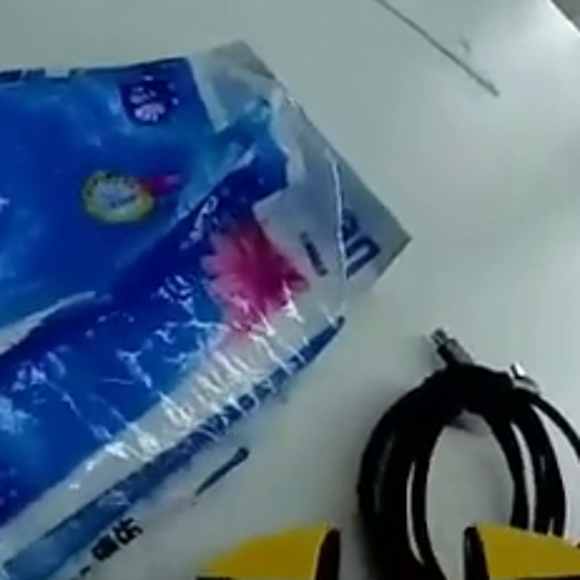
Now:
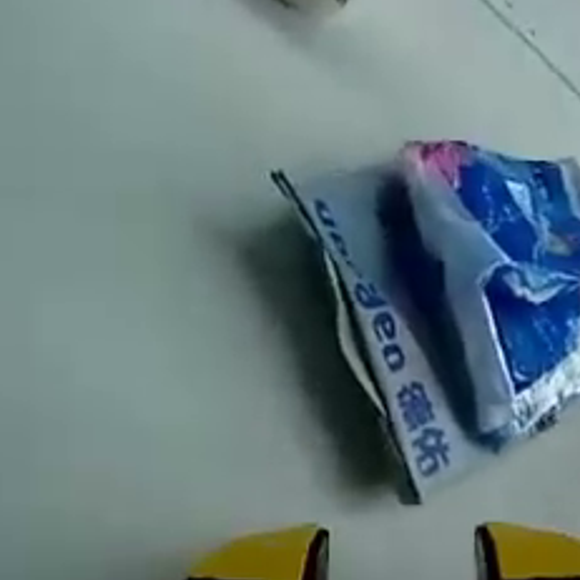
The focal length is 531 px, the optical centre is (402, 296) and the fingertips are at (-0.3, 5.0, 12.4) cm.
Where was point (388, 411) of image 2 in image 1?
out of view
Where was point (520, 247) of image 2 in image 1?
out of view
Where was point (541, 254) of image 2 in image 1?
[34, 250]
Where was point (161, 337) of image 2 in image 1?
out of view
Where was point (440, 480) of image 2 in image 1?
out of view
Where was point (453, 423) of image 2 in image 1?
out of view
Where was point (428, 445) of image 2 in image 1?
out of view
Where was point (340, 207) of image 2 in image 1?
out of view
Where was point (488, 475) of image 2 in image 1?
out of view
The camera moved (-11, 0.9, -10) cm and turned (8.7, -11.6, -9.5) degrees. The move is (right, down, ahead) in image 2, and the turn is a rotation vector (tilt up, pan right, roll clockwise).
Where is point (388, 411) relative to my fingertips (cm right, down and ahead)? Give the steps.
Same point in image 1: out of view, so can't triangulate
Depth by eye ~ 14.5 cm
Right of the camera = (x - centre x) * depth / focal length = (388 - 402) * 14.5 / 531 = -0.4 cm
Down from the camera = (y - centre y) * depth / focal length = (411 - 296) * 14.5 / 531 = 3.1 cm
From the fingertips = (right, down, depth) - fingertips = (-0.4, 3.1, 14.5) - (-0.3, 5.0, 12.4) = (-0.1, -1.9, 2.1) cm
Between the fingers? no
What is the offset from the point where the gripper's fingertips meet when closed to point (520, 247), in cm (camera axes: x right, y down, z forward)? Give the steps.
Same point in image 1: out of view, so can't triangulate
Depth by eye ~ 19.8 cm
Right of the camera = (x - centre x) * depth / focal length = (520 - 402) * 19.8 / 531 = 4.4 cm
Down from the camera = (y - centre y) * depth / focal length = (247 - 296) * 19.8 / 531 = -1.8 cm
From the fingertips = (right, down, depth) - fingertips = (4.4, -1.8, 19.8) - (-0.3, 5.0, 12.4) = (4.7, -6.8, 7.4) cm
Between the fingers? no
